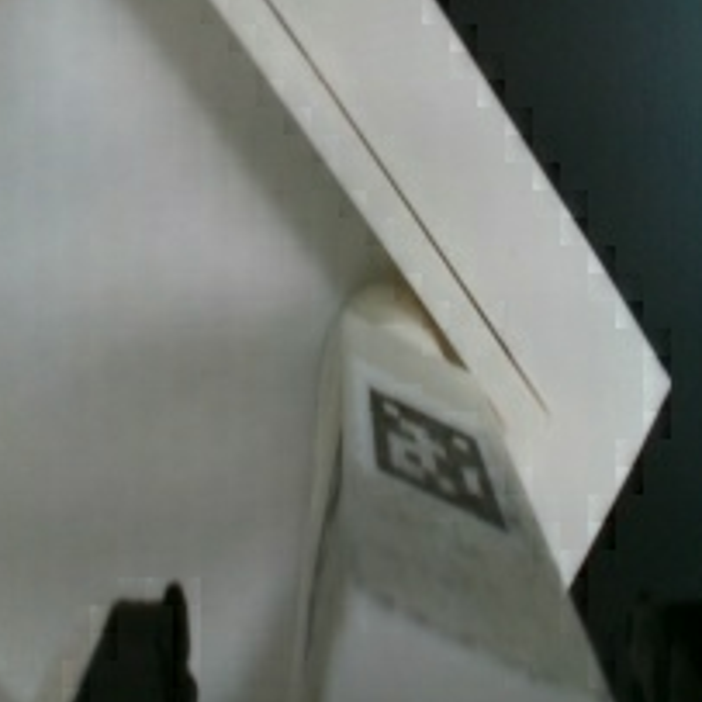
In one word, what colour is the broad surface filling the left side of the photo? Grey
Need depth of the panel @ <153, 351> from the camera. about 14.5 cm
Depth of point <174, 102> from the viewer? about 13.6 cm
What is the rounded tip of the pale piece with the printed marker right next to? The edge of the white board
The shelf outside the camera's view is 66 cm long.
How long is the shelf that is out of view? 66 cm
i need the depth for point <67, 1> about 13.2 cm
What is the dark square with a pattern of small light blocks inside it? It is a printed square marker, similar to a QR code.
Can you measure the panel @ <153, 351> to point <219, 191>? about 3.0 cm
